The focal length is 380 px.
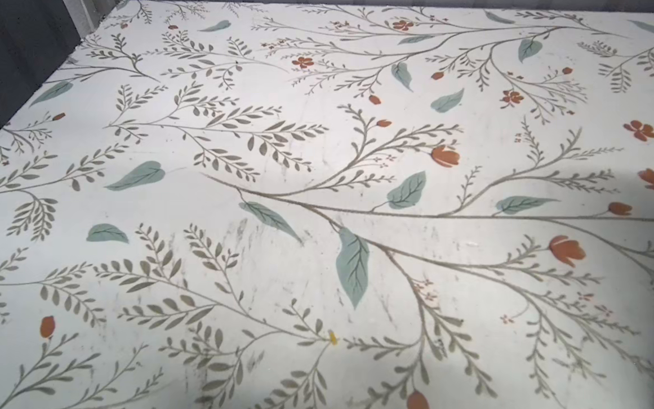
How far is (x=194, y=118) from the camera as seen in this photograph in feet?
0.800

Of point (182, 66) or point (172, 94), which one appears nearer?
point (172, 94)

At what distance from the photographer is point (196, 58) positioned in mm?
289

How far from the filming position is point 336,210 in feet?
0.643

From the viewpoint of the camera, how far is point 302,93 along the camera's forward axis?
262 mm

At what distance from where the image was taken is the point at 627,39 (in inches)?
12.08

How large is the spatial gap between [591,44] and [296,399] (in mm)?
315

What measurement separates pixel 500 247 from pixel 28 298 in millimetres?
218

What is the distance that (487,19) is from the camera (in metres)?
0.327

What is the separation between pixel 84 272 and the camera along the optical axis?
16.9 centimetres

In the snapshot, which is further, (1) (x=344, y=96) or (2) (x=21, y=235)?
(1) (x=344, y=96)

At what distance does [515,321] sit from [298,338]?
89 mm

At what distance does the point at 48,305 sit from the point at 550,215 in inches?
9.45

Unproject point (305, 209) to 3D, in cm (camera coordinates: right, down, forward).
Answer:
(-1.2, 0.3, 19.6)

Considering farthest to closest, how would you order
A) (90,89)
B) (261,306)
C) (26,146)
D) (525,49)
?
(525,49) > (90,89) > (26,146) > (261,306)

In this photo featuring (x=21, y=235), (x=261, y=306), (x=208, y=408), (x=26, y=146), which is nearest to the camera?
(x=208, y=408)

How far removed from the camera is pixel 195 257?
0.578 feet

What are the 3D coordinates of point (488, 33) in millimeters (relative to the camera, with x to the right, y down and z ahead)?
(121, -121, 312)

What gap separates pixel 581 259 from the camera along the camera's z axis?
18.0 centimetres

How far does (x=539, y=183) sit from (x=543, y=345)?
88 mm

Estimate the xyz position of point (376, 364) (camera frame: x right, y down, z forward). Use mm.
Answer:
(19, 59, 146)

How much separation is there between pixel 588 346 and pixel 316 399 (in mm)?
108

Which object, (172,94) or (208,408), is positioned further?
(172,94)
